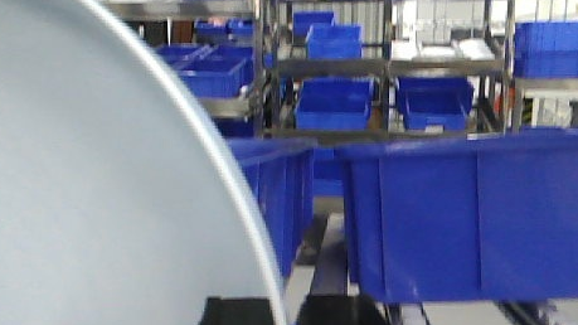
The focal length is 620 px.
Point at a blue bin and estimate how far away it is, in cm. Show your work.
Location: (567, 213)
Endpoints: (511, 136), (514, 299)
Size in pixels = √((514 − 511)² + (299 − 136)²) = 163 px
Physical size ≈ 17.0 cm
Distance = focal length × physical size / size in pixels = 620 × 17.0 / 163 = 64.7 cm
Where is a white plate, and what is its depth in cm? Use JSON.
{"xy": [66, 202], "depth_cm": 14.5}
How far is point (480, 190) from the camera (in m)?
0.64
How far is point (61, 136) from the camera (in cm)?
14.2
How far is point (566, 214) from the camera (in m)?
0.64
